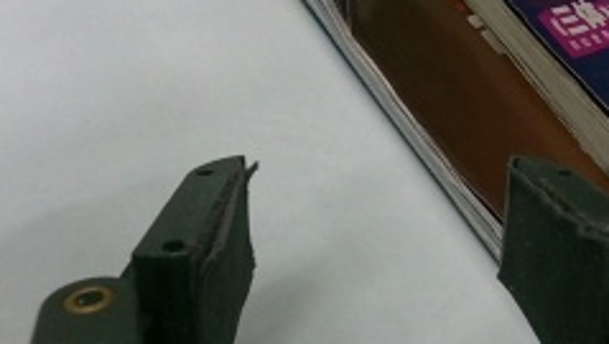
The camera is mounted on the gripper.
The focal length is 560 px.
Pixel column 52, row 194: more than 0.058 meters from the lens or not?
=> Yes
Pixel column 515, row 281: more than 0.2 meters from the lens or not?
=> No
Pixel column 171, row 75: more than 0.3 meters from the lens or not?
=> No
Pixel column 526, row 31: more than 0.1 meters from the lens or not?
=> Yes
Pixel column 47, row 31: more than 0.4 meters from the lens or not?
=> No
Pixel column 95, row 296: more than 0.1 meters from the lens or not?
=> No
